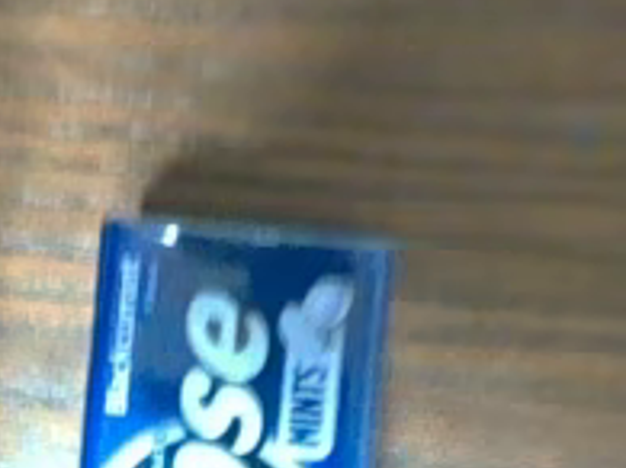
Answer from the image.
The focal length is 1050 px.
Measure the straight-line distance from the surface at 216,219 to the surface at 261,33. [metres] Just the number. 0.029
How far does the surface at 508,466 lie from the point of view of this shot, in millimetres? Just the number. 156
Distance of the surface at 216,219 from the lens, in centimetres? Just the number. 15.8
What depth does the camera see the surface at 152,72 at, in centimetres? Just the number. 15.9
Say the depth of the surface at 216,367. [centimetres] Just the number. 13.5
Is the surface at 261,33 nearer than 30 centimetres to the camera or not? Yes.
